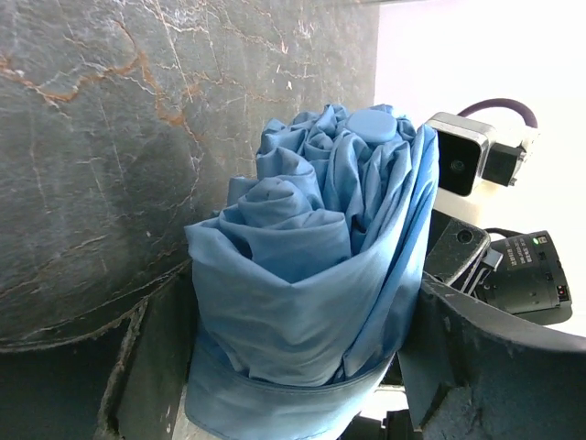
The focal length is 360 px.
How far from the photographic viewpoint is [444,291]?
10.5 cm

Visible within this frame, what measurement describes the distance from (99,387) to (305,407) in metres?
0.055

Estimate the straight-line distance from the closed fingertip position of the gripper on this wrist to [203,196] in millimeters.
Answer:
51

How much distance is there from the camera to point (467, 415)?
7.7 cm

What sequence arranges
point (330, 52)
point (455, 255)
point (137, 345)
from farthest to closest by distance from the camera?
1. point (330, 52)
2. point (455, 255)
3. point (137, 345)

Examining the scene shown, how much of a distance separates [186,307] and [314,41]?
0.259 metres

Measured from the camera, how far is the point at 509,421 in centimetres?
6.5

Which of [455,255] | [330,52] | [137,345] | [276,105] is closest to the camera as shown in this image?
[137,345]

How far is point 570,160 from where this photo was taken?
66.4cm

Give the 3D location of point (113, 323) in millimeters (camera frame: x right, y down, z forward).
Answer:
(-43, 24, 83)

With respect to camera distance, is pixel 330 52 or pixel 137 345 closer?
pixel 137 345

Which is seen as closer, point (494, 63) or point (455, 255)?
point (455, 255)

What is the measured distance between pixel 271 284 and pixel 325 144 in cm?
4.5

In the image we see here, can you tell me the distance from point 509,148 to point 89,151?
0.693 feet

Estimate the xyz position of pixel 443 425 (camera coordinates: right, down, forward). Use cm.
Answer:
(3.6, 5.1, 8.9)

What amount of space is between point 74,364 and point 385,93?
782 millimetres

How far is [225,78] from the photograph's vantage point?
6.70 inches

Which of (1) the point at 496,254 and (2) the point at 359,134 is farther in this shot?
(1) the point at 496,254

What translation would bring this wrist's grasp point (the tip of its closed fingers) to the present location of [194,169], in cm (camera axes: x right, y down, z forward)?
(-4.2, -4.1, 0.2)

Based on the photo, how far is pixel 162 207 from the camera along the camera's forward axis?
133 millimetres

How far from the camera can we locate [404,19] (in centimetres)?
74.3

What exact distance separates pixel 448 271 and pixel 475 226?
32 millimetres

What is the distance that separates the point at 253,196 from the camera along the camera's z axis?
0.094 metres

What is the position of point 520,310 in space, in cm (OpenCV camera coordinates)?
(13.6, 5.5, 21.8)

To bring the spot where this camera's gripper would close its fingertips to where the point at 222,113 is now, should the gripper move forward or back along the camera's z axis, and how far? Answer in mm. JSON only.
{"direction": "forward", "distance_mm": 19}

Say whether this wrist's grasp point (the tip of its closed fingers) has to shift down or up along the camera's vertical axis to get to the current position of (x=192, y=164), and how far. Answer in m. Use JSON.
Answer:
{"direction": "up", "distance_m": 0.043}

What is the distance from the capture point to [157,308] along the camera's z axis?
9.8 cm
